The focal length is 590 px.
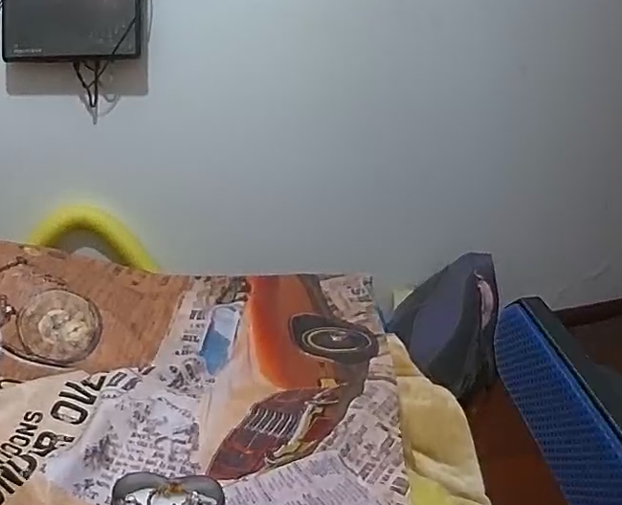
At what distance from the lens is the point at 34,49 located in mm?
1373

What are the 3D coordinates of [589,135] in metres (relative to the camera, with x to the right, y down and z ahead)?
(0.972, -0.360, 1.858)

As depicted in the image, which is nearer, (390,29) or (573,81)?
(390,29)

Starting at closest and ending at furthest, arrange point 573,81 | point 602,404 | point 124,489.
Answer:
point 602,404 < point 124,489 < point 573,81

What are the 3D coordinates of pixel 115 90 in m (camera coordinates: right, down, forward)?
(-0.538, -0.438, 1.520)

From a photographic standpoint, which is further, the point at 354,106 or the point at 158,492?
the point at 354,106

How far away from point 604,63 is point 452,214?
0.760 m

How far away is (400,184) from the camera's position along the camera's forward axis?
1.766m

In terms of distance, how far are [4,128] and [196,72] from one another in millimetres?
582

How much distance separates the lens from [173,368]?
77.1 cm

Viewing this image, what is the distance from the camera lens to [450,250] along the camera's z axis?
6.149 ft

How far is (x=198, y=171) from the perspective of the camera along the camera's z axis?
1638 millimetres

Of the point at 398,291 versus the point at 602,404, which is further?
the point at 398,291

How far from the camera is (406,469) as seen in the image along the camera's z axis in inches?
23.71

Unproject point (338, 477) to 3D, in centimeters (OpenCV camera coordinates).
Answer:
(3.2, 22.9, 57.0)

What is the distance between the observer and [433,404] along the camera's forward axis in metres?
0.760

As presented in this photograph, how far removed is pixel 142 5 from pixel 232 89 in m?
0.342

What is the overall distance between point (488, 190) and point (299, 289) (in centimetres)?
102.2

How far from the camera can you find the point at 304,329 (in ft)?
3.120

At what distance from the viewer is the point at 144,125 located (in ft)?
5.141

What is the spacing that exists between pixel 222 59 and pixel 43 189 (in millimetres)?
638

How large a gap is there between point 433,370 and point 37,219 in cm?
120.1

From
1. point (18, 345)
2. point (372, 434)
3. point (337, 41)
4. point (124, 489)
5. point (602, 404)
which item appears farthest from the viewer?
point (337, 41)
